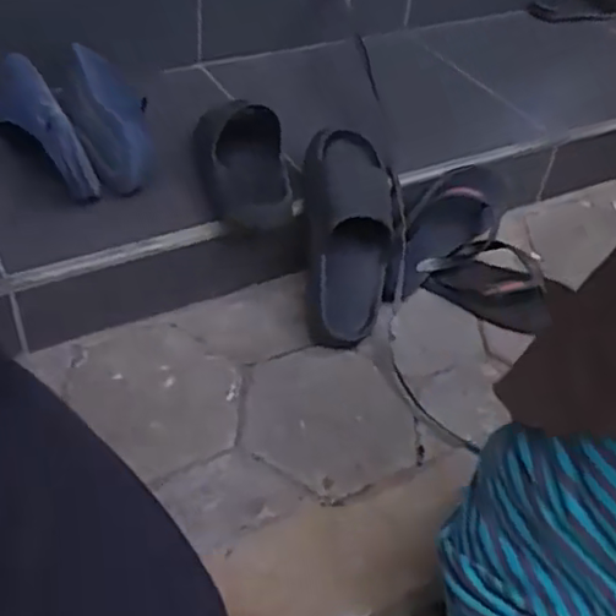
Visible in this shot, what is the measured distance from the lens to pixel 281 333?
3.143 feet

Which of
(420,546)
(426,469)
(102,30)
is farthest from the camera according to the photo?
(102,30)

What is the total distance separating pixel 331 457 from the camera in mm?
846

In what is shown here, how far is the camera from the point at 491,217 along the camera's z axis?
105.5 cm

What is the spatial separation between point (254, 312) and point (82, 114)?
346mm

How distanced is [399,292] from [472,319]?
0.102m

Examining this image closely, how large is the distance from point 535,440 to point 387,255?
1.719ft

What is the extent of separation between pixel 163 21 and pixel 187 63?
78mm

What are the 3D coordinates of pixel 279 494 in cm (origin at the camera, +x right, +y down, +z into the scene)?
(-3.0, 19.5, 80.5)

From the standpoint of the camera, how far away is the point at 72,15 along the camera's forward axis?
3.459ft

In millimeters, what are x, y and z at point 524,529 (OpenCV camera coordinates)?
(131, 134, 466)

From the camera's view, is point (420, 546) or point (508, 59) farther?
point (508, 59)

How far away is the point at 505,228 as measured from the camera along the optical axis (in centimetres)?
113.6

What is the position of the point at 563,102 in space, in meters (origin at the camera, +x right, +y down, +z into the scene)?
(0.406, -0.326, 1.221)

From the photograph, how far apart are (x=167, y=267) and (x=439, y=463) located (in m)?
0.387

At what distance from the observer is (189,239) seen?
0.896 metres

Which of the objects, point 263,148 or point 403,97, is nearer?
point 263,148

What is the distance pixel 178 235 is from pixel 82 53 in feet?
1.014

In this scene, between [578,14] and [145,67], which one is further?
[578,14]

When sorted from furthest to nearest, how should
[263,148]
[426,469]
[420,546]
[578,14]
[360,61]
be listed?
[578,14] → [360,61] → [263,148] → [426,469] → [420,546]

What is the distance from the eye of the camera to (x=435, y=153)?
49.47 inches

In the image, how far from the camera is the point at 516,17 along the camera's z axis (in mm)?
1347

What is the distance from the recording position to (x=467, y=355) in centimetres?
95.1
